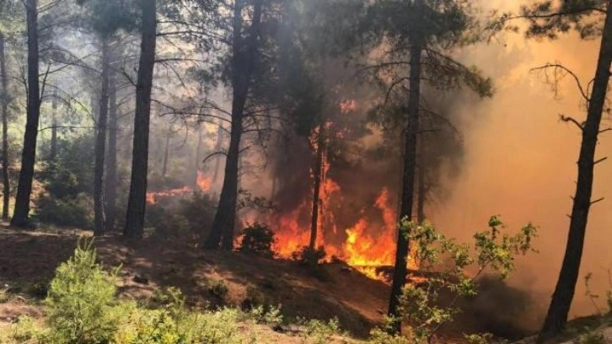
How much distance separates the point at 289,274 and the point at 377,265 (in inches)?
419

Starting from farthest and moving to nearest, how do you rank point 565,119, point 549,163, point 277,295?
point 549,163, point 277,295, point 565,119

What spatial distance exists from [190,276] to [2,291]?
445cm

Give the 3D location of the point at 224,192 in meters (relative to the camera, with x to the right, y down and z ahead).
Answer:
(-2.94, 0.75, 16.02)

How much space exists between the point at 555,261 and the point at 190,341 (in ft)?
78.1

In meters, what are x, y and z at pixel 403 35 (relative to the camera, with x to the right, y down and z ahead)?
(2.51, -3.51, 11.44)

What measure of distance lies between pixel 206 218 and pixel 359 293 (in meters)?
12.3

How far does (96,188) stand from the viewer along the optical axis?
19.2 meters

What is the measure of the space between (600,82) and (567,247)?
11.5 ft

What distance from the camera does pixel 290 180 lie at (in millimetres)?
28797

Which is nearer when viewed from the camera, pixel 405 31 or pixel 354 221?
pixel 405 31

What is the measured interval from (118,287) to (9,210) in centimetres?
1681

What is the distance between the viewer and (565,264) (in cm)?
945

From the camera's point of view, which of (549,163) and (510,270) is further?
(549,163)

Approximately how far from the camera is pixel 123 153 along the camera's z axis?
45.0 metres

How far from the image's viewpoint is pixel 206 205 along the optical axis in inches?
1065

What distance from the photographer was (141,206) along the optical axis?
13.3m

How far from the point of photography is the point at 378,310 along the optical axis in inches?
589

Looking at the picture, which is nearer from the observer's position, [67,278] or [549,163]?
[67,278]

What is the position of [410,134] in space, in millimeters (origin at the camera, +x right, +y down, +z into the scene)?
(2868, -1034, 12227)

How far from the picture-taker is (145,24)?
12688mm

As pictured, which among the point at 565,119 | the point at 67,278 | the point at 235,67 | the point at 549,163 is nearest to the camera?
the point at 67,278

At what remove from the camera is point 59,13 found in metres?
19.8
